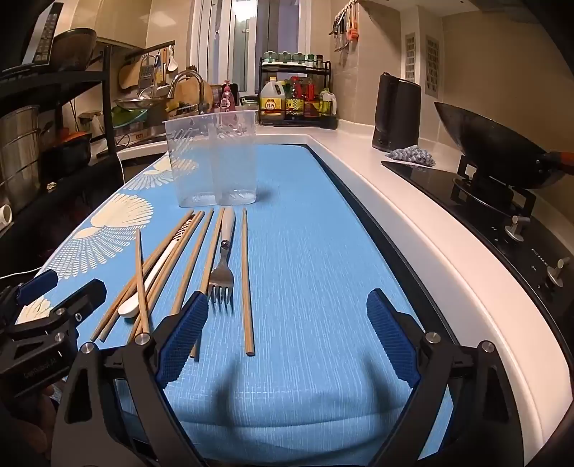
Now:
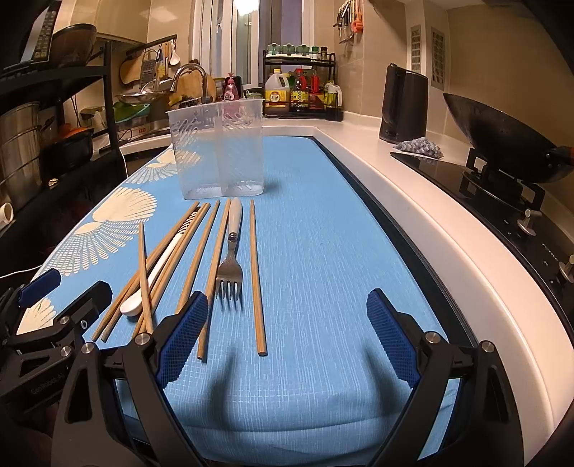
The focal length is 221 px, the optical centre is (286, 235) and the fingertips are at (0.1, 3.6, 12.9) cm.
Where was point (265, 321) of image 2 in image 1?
[254, 323]
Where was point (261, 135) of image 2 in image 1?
[256, 143]
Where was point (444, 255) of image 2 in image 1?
[428, 262]
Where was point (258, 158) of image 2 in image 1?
[252, 166]
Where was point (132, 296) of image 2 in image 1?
[129, 299]
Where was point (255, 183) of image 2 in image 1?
[248, 192]
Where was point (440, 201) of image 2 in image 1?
[428, 210]
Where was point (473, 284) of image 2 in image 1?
[456, 289]
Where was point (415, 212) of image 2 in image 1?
[401, 221]
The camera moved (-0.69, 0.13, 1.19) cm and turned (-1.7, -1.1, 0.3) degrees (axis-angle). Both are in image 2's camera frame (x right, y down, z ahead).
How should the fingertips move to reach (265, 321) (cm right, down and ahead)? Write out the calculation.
Same point in image 1: (254, 323)
Lens distortion: small
Corrected for the turn = (254, 323) rotated by (1.7, 1.1, -0.3) degrees = (259, 315)
Shift in x = 259 − 265 = -6 px, too small to triangulate
Depth by eye ≈ 16.5 cm
Right of the camera ≈ -1.7 cm
Down from the camera ≈ 6.8 cm
Offset = (right, down, depth) − fingertips = (-1.7, 6.8, 16.5) − (0.1, 3.6, 12.9) = (-1.8, 3.2, 3.6) cm
Is that point where the fingertips would close? no
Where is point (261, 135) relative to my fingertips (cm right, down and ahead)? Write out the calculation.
Same point in image 1: (256, 143)
Lens distortion: small
Corrected for the turn = (256, 143) rotated by (1.7, 1.1, -0.3) degrees = (259, 136)
Shift in x = 259 − 261 = -2 px, too small to triangulate
Depth by eye ≈ 30.8 cm
Right of the camera ≈ -3.8 cm
Down from the camera ≈ -15.1 cm
Offset = (right, down, depth) − fingertips = (-3.8, -15.1, 30.8) − (0.1, 3.6, 12.9) = (-3.9, -18.7, 17.9) cm
Is that point where the fingertips would close? no
